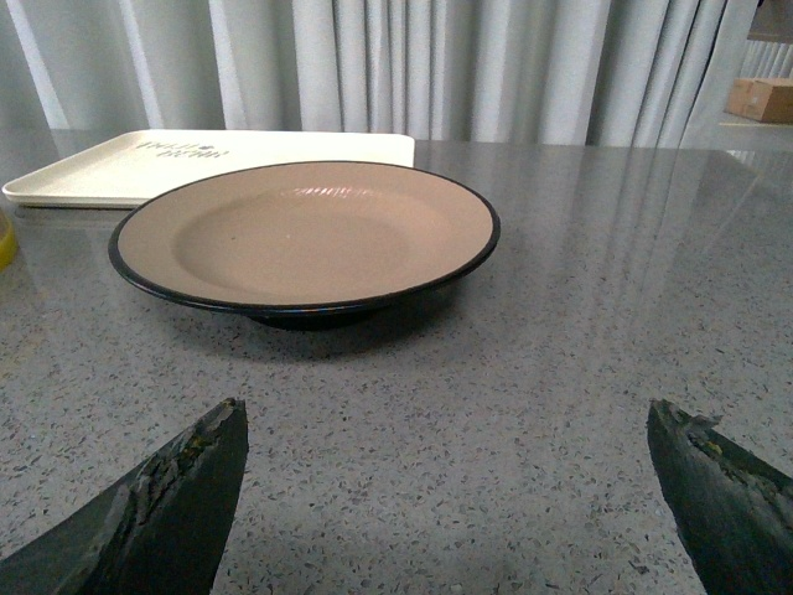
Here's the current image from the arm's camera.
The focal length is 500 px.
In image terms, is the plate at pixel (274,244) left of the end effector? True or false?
True
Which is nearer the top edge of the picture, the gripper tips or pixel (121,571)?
The gripper tips
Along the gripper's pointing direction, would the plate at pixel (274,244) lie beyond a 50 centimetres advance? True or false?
False
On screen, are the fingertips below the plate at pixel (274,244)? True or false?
True
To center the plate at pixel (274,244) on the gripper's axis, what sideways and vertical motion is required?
Left by 9.3 centimetres / down by 6.6 centimetres
